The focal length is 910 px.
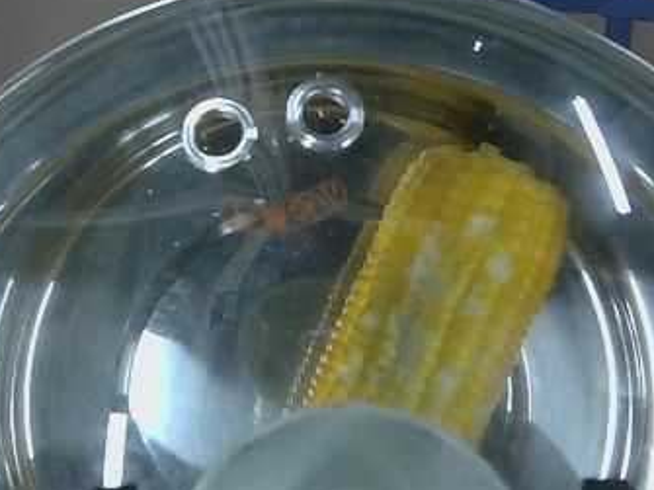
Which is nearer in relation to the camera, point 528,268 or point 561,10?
point 528,268

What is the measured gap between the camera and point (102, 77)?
0.202 metres

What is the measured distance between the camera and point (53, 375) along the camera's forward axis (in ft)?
0.926

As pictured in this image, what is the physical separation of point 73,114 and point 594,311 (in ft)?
0.555

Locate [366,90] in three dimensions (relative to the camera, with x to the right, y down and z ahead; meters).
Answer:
(0.010, -0.039, 0.229)

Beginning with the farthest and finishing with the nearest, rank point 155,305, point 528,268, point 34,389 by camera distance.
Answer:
1. point 155,305
2. point 34,389
3. point 528,268

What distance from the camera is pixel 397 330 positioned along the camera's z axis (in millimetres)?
249

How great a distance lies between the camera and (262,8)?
0.202 m

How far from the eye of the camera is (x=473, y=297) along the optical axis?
0.244m

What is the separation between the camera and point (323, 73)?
0.216 m

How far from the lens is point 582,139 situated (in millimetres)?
222

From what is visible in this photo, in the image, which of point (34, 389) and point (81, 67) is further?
point (34, 389)

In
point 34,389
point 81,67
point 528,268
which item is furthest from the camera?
point 34,389

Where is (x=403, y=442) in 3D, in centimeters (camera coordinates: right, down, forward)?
(1.4, 3.6, 17.1)

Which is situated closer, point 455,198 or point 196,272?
point 455,198

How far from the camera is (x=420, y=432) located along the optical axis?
0.173 meters

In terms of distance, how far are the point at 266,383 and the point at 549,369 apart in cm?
9.5

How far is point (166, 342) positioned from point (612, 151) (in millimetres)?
162

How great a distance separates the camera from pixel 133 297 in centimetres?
30.0

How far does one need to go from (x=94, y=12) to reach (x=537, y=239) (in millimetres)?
184

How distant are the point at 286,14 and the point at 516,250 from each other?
0.292 feet

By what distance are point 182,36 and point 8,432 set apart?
131mm

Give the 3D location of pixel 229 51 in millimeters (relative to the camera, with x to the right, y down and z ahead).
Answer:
(-23, -45, 207)
